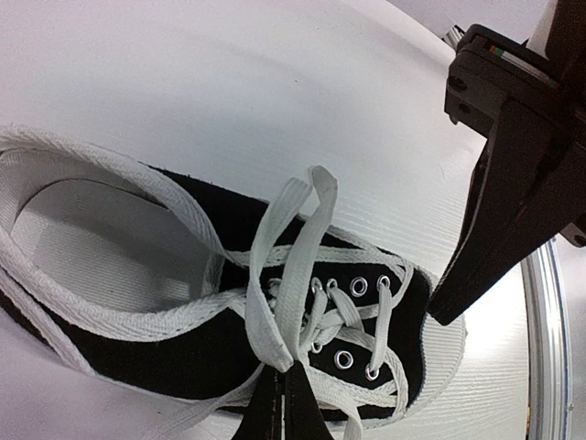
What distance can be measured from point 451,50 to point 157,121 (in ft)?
1.90

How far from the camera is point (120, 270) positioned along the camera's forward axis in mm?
103

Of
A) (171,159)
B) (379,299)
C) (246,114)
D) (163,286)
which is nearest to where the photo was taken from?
(163,286)

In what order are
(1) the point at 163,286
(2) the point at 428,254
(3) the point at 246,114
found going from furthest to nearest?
1. (2) the point at 428,254
2. (3) the point at 246,114
3. (1) the point at 163,286

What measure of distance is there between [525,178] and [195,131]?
0.17m

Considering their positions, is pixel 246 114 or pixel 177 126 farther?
pixel 246 114

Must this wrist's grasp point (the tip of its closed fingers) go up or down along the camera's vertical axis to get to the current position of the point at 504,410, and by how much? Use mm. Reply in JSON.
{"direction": "down", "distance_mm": 129}

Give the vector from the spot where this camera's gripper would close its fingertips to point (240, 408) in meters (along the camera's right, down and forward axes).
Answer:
(-0.015, 0.014, 0.000)

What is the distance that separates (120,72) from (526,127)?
0.22m

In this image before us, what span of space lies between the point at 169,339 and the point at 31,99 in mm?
171

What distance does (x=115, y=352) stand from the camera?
0.07 meters

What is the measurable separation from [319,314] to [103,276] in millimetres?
80

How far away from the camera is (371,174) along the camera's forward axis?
23.0cm

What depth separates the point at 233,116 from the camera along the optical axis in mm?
196

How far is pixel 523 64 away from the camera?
80 millimetres

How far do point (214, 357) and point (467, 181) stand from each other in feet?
1.03

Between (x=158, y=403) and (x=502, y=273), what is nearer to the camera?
(x=502, y=273)

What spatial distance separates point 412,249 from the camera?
8.58 inches

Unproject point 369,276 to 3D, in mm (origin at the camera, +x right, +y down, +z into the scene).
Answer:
(37, 27, 130)

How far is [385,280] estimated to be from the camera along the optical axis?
0.13 metres

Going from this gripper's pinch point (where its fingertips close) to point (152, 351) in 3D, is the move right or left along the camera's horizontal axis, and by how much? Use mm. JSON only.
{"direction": "left", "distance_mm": 39}

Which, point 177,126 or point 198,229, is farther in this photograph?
point 177,126

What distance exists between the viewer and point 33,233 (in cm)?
9.0

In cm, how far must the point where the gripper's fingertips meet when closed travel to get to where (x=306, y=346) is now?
1.3

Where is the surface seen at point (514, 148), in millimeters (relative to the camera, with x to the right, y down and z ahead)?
(73, -21, 80)

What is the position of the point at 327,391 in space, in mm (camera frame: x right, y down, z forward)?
(16, 66, 102)

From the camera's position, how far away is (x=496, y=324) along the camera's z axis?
0.23 meters
